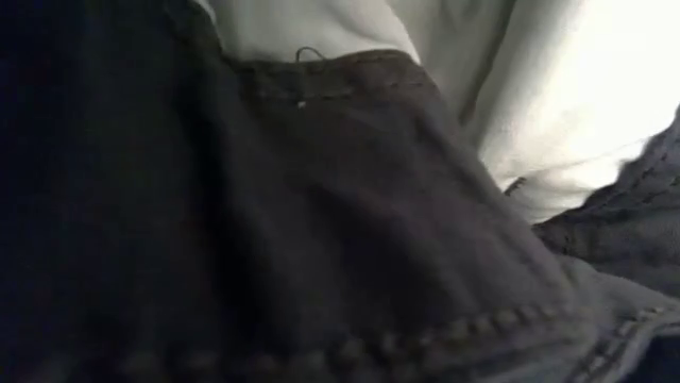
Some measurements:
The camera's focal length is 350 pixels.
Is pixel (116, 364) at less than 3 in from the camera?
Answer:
Yes.
